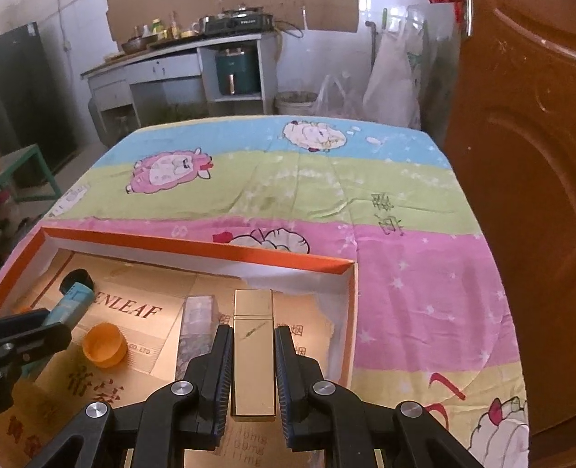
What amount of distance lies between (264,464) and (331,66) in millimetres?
1918

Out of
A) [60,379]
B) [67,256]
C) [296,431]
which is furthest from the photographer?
[67,256]

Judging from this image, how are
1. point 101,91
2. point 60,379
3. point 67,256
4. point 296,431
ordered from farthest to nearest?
point 101,91 > point 67,256 > point 60,379 > point 296,431

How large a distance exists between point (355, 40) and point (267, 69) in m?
0.64

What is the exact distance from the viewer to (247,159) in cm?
33.2

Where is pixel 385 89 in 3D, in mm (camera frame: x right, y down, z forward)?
(438, -638, 1076)

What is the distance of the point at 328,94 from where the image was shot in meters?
1.03

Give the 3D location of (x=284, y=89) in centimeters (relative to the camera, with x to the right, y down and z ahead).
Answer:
(0.0, -96.2, 171.0)

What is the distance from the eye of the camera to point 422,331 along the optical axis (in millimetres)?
168

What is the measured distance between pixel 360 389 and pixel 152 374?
0.13 metres

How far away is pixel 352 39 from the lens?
57.06 inches

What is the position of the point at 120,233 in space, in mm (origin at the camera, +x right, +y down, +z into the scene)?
(-130, -3, 193)

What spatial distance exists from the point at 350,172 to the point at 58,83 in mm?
2855

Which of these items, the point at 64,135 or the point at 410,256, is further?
the point at 64,135

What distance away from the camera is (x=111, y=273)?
0.20 metres

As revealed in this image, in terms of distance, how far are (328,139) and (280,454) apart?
0.36 m

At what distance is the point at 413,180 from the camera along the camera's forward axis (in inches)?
11.81

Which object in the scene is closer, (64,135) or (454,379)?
(454,379)

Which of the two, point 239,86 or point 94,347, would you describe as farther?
point 239,86

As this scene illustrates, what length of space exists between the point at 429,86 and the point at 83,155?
2.68m

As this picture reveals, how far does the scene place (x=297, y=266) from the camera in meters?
0.18

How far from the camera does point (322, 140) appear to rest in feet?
1.21

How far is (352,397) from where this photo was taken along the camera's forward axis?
0.225 ft
